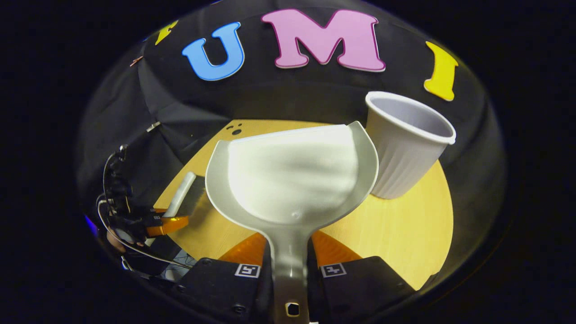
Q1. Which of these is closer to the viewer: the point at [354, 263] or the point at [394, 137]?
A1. the point at [354, 263]

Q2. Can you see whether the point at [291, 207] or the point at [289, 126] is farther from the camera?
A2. the point at [289, 126]

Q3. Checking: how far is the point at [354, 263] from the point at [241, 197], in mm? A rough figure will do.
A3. ~146 millimetres

